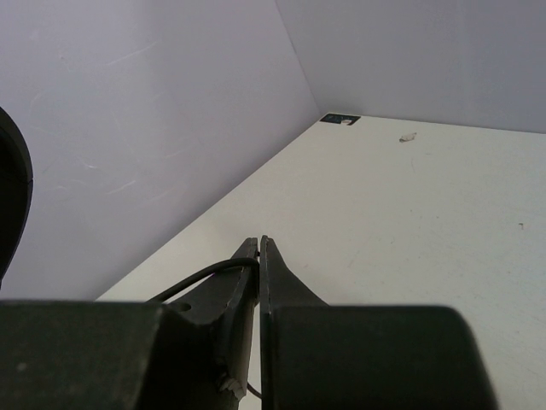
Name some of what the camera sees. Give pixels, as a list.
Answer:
- cable (200, 277)

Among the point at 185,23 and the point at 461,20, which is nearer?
the point at 461,20

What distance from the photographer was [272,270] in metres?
0.104

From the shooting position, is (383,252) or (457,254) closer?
(457,254)

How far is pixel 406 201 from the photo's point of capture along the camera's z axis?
47.9 centimetres

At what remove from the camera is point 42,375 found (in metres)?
0.029

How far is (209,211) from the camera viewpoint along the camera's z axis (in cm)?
71.3

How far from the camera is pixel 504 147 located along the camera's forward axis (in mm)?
471

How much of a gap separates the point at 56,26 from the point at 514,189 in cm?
70.2

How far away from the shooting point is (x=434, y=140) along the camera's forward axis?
21.79 inches

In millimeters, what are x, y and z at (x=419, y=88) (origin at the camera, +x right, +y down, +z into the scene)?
(252, -210, 572)

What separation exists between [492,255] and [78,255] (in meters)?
0.671

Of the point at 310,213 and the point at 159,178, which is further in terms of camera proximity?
the point at 159,178

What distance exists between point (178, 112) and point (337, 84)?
34.3 centimetres

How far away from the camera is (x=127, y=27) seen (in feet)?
1.873

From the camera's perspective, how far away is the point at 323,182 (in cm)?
60.4

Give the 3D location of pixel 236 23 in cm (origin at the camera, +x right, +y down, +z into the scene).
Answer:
(-7.4, -37.5, 66.7)

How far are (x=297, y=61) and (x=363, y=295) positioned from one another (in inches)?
22.88
